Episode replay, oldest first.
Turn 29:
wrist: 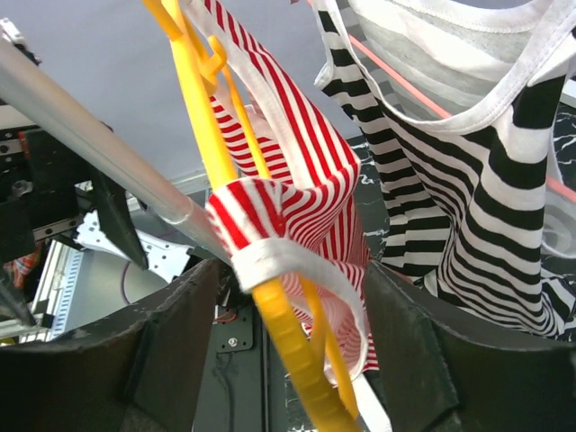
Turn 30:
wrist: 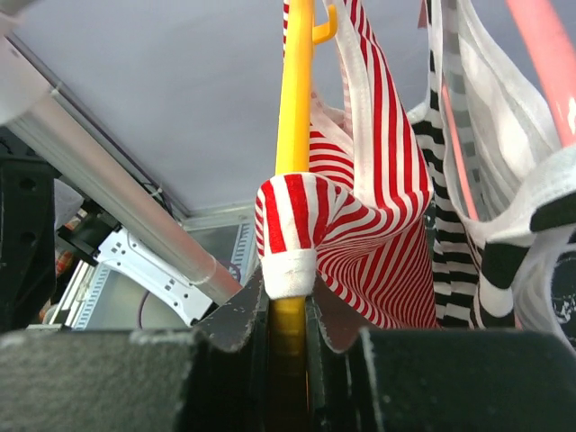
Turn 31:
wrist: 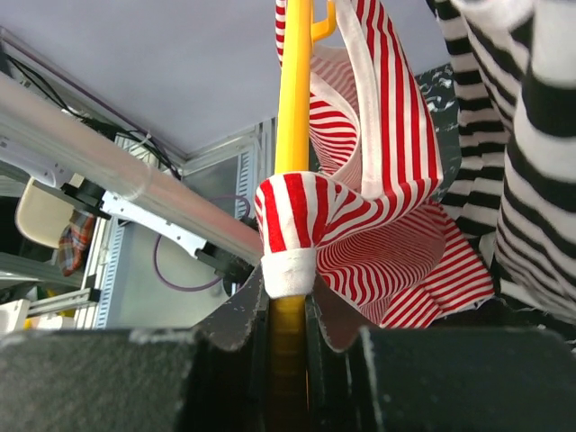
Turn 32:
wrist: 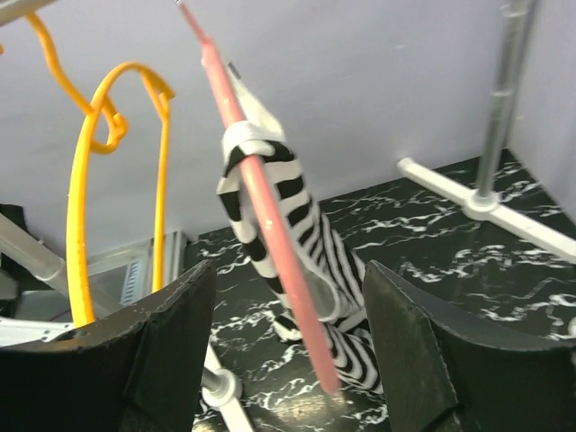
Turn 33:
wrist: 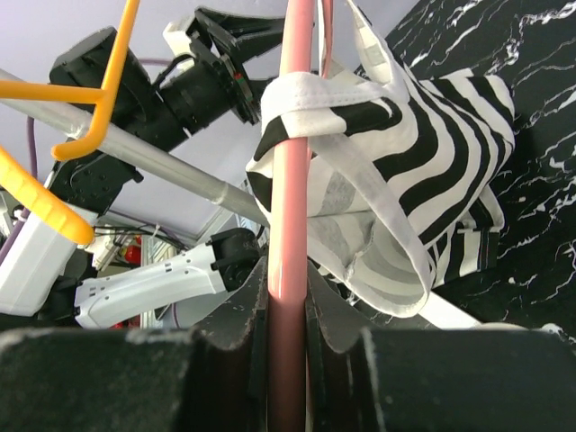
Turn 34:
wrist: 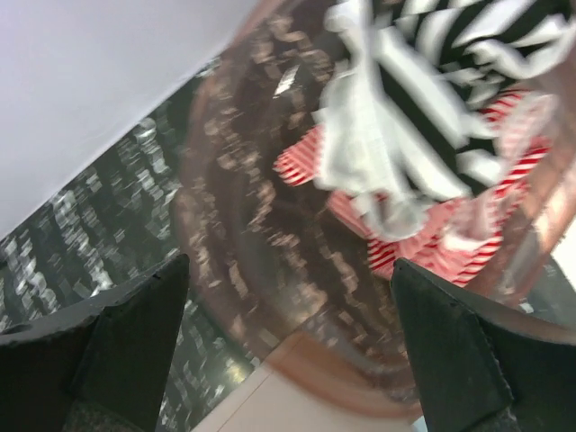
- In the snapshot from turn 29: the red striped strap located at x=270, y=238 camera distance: 12.0 cm.
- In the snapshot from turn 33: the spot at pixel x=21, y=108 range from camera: 23.1 cm.
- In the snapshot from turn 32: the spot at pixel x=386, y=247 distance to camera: 66.3 cm.
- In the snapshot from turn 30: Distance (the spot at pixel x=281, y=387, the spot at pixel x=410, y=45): 49.1 cm.
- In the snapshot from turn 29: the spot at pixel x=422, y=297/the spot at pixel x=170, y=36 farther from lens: The spot at pixel x=170, y=36.
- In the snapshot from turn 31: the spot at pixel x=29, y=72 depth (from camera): 56.4 cm.
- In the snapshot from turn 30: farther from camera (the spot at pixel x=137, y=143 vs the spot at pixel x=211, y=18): The spot at pixel x=137, y=143.
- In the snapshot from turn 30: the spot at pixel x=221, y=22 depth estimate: 47.8 cm.
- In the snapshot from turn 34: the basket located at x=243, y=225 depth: 48.7 cm.
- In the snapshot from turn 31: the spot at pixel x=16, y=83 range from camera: 13.1 cm.
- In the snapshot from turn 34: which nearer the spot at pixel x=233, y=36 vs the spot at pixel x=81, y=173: The spot at pixel x=233, y=36.
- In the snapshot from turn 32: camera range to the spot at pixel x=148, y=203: 75.8 cm.
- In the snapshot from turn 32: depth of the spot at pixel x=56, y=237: 79.6 cm.
